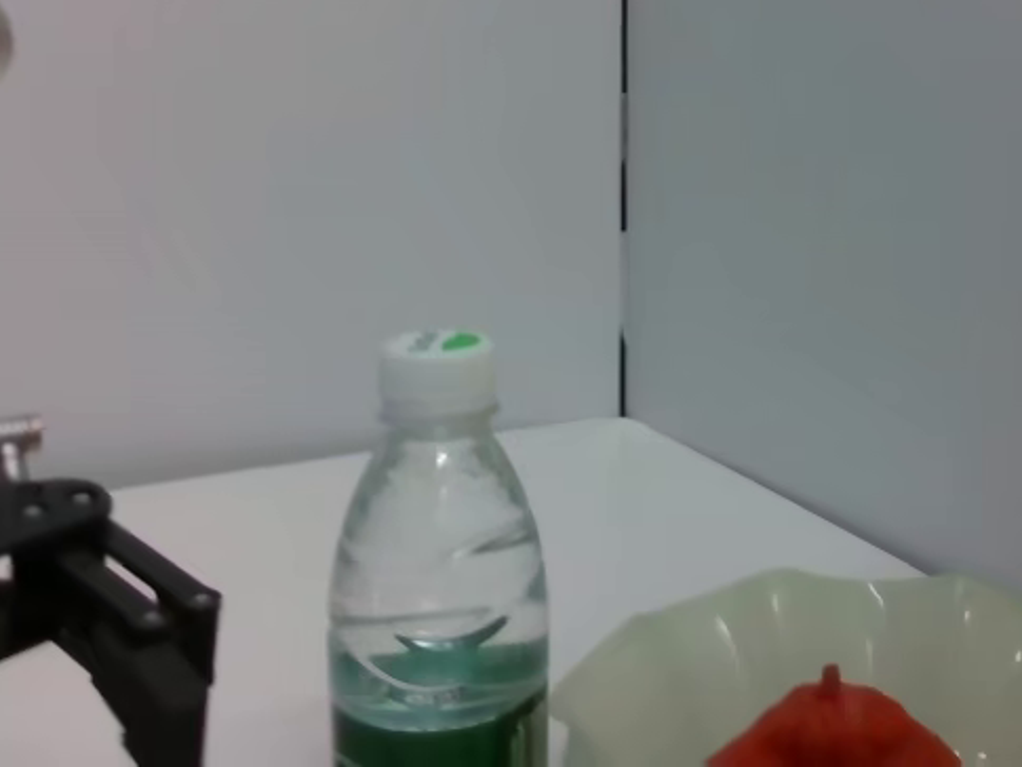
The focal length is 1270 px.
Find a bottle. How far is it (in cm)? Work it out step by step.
Position in the image: (439, 597)
Edge pixels: (338, 548), (540, 548)
Apparent span = 540 − 338 = 202 px
Physical span ≈ 5.3 cm
Distance from the camera = focal length × physical span / apparent span = 1270 × 5.3 / 202 = 33.3 cm
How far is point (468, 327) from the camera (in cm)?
85.3
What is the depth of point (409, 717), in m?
0.329
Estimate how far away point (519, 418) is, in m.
0.878
